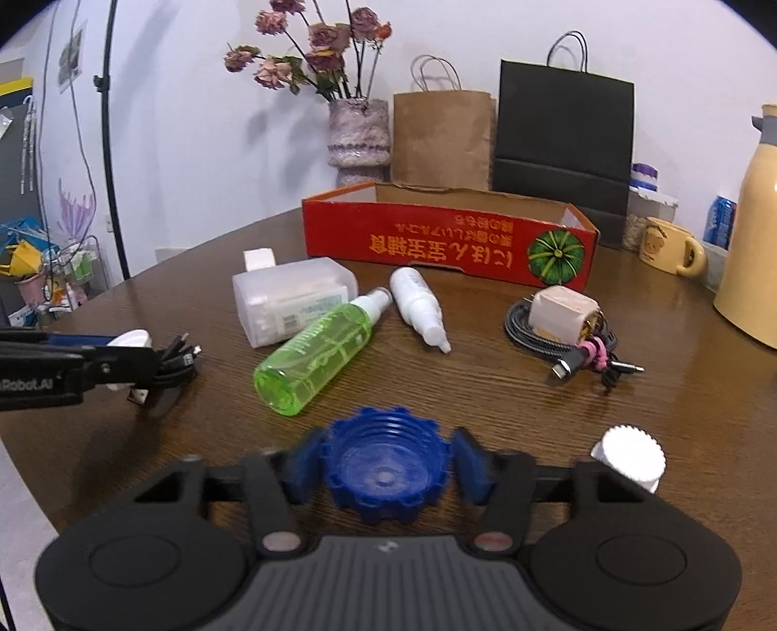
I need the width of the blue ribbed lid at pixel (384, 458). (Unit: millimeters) 42 mm
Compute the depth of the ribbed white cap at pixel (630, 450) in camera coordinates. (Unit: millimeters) 139 mm
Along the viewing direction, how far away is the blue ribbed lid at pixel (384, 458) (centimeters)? 13.2 cm
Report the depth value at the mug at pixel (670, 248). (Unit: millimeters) 439 mm
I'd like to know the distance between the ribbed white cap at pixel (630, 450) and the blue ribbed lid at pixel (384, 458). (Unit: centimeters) 11.7 cm
